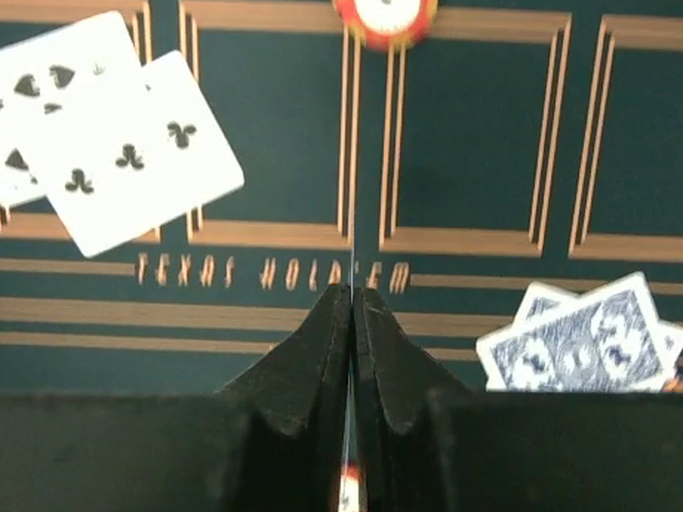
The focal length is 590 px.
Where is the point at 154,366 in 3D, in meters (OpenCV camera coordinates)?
(-0.095, 0.056, 0.305)

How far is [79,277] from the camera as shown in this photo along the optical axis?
0.290m

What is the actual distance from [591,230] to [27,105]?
0.268 meters

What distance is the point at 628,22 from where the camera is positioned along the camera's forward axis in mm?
243

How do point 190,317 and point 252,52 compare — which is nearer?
point 252,52

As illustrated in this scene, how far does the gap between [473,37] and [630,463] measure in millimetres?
245

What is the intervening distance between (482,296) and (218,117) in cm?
15.2

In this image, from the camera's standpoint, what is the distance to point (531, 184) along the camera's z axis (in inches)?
10.55

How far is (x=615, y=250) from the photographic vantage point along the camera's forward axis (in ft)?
0.909

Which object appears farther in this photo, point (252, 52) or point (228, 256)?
point (228, 256)

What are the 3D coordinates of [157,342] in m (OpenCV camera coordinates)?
(-0.092, 0.043, 0.300)

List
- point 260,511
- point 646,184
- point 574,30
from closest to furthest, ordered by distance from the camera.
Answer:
point 260,511
point 574,30
point 646,184

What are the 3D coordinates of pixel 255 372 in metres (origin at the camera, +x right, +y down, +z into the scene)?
(-0.013, 0.018, 0.092)

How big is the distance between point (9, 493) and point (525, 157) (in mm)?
261

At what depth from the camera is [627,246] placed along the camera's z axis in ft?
0.905

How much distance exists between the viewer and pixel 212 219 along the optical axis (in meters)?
0.278

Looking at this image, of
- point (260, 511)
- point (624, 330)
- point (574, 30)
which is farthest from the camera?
point (624, 330)

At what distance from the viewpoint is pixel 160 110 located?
26.2 cm

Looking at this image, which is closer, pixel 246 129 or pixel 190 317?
pixel 246 129

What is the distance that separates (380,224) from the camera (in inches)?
10.88

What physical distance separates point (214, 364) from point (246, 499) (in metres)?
0.268

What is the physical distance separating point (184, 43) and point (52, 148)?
0.079 metres

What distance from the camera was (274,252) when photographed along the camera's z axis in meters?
0.283
